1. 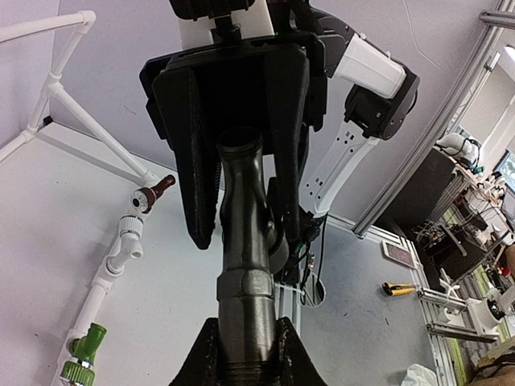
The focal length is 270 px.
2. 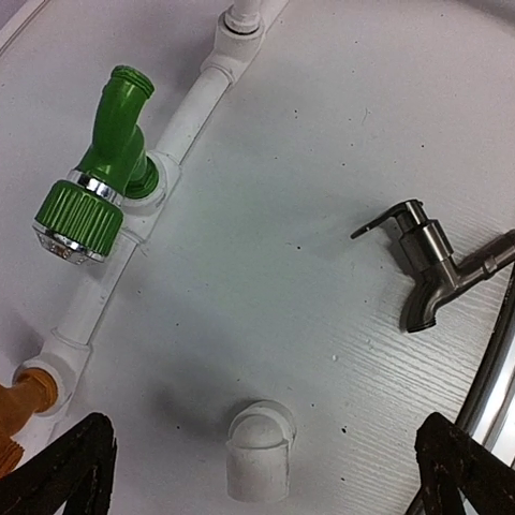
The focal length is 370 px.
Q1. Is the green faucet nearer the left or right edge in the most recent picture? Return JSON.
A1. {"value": "left"}

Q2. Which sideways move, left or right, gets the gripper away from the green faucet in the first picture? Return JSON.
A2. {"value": "right"}

